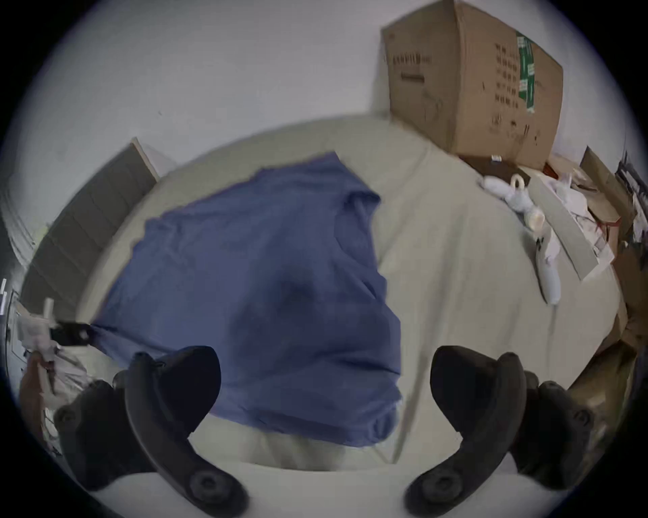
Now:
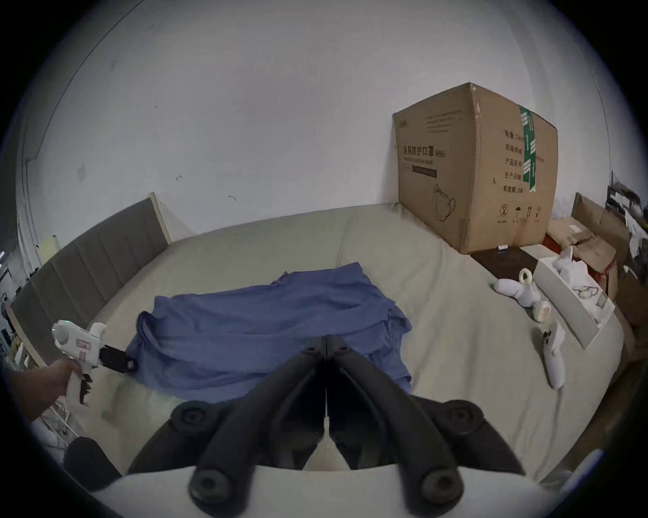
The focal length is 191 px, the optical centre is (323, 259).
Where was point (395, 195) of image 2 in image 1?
[386, 106]
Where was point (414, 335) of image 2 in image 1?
[388, 209]
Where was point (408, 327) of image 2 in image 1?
[381, 203]
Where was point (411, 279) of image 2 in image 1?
[389, 167]
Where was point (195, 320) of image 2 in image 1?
[178, 226]
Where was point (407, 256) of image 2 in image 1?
[389, 150]
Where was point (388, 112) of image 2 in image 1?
[376, 27]
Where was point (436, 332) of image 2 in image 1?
[411, 211]
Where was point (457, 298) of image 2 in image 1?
[439, 186]
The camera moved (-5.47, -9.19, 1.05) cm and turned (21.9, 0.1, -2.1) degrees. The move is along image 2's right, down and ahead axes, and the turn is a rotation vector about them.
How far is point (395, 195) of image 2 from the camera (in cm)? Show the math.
In image 1: (386, 106)
Lens distortion: too large to triangulate
Depth ~ 99.2 cm
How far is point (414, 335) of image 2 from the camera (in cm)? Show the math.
In image 1: (388, 209)
Lens distortion: too large to triangulate
Depth ~ 29.5 cm
